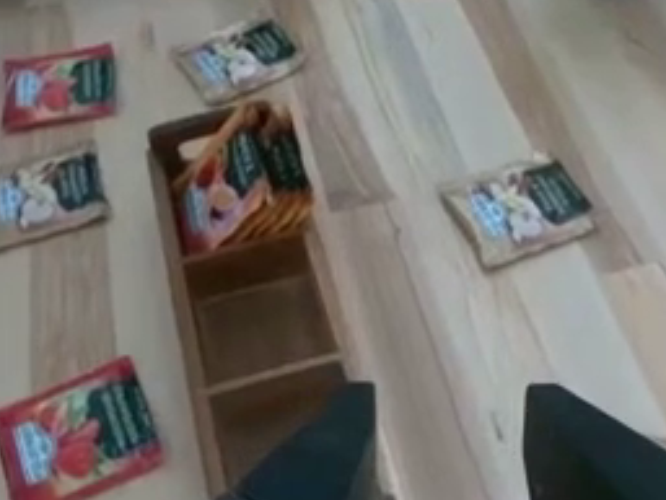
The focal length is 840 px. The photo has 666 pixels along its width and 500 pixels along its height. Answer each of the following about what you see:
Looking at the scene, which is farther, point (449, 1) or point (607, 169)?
point (449, 1)

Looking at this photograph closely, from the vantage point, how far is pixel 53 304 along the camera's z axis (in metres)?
0.478

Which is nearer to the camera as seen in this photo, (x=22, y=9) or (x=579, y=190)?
(x=579, y=190)

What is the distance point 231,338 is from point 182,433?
56mm

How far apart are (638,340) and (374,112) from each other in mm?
222

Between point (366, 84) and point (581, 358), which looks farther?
point (366, 84)

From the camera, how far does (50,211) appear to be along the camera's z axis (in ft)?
1.693

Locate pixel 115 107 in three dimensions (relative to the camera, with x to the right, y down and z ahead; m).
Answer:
(-0.143, -0.094, 0.569)

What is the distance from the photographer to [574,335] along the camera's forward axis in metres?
0.440

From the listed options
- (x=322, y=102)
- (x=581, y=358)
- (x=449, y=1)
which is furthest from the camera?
(x=449, y=1)

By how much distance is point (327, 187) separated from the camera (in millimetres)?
514

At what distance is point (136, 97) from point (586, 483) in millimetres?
533

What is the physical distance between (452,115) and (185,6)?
22.5cm

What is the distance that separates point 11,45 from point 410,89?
0.290 metres

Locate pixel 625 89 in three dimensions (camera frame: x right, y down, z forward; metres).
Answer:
(0.191, -0.105, 0.543)

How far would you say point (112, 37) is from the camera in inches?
24.12

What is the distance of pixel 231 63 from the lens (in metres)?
0.584

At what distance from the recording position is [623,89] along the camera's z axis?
54.3 cm

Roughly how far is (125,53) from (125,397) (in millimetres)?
273

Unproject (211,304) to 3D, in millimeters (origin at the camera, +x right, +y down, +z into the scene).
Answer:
(-65, 30, 462)

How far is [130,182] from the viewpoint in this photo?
0.529 meters

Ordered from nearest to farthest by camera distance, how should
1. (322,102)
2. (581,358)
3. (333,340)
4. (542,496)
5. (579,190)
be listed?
(542,496) → (333,340) → (581,358) → (579,190) → (322,102)

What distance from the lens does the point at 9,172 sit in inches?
21.20
